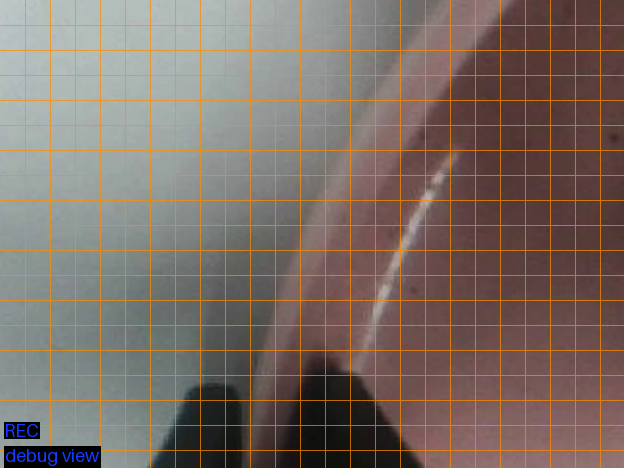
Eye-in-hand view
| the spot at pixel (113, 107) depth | 11 cm |
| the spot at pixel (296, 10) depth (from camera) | 11 cm |
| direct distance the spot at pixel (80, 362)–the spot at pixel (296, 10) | 5 cm |
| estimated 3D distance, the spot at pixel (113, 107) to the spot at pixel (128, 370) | 3 cm |
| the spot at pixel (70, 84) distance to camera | 11 cm |
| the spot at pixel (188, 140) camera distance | 11 cm |
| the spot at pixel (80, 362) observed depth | 12 cm |
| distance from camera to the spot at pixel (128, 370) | 12 cm |
